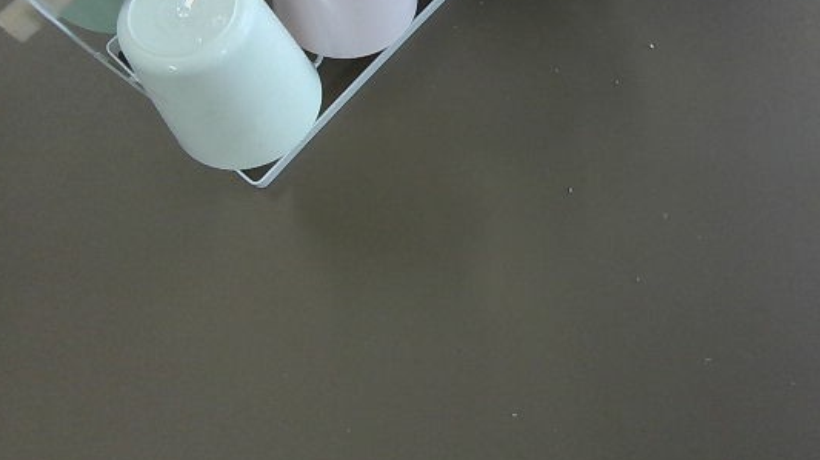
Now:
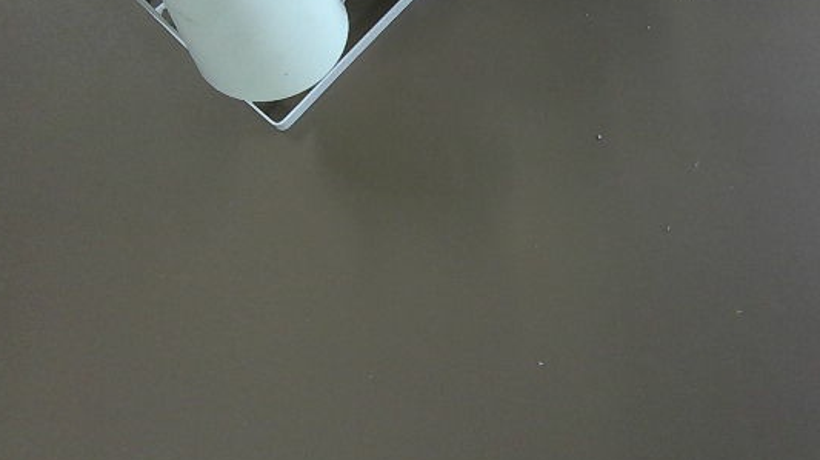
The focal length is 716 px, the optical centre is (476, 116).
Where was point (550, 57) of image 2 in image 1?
[521, 113]
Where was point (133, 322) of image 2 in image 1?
[114, 382]
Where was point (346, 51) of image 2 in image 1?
[321, 113]
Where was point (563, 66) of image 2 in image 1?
[535, 122]
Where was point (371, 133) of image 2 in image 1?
[348, 190]
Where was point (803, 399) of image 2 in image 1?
[772, 446]
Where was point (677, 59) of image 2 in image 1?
[645, 113]
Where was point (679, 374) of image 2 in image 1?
[650, 424]
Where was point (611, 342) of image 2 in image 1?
[584, 393]
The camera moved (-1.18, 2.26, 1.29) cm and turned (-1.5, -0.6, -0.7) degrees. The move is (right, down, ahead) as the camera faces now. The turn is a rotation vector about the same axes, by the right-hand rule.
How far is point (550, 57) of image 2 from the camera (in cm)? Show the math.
In image 1: (521, 113)
Lens distortion: small
Without the rotation = (521, 113) rotated by (1.5, 0.6, 0.7) degrees = (529, 95)
Parallax in y = 95 - 57 = 38 px
Pixels from centre = 95 - 116 = -21 px
Depth = (focal length * move down - pixels from centre * move ahead) / parallax = (716 * 2.26 - (-21) * 1.29) / 38 = (1618.16 - (-27.09)) / 38 = 1645.25 / 38 = 43.3 cm
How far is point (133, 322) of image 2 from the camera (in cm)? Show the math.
In image 1: (114, 382)
Lens distortion: small
Without the rotation = (114, 382) rotated by (1.5, 0.6, 0.7) degrees = (124, 355)
Parallax in y = 355 - 322 = 33 px
Pixels from centre = 355 - 116 = 239 px
Depth = (focal length * move down - pixels from centre * move ahead) / parallax = (716 * 2.26 - 239 * 1.29) / 33 = (1618.16 - 308.31) / 33 = 1309.85 / 33 = 39.7 cm
